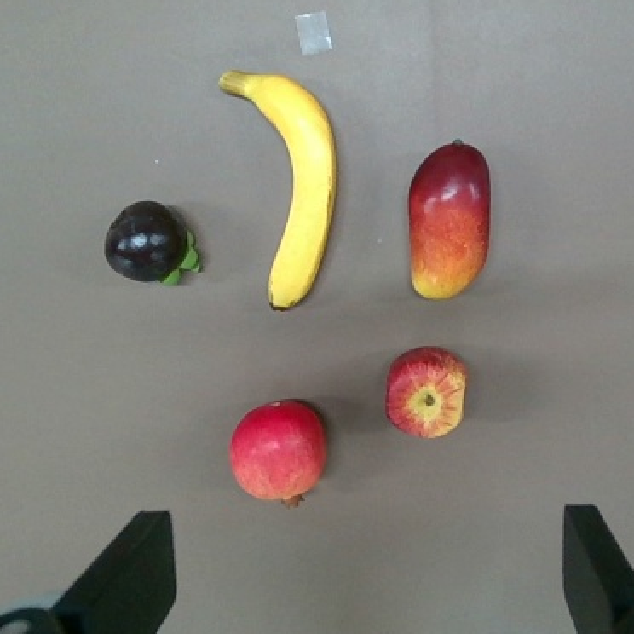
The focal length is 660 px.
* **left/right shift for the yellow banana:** Left 8.1 cm
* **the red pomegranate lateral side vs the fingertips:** Left
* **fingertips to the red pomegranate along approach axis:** 33.8 cm
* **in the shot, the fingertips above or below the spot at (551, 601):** Above
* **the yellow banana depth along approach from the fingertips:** 34.6 cm
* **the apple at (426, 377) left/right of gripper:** Right
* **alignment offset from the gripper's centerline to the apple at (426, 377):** Right 1.9 cm, down 4.9 cm
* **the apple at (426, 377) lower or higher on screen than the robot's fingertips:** Higher
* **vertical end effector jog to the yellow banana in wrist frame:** Up 15.4 cm
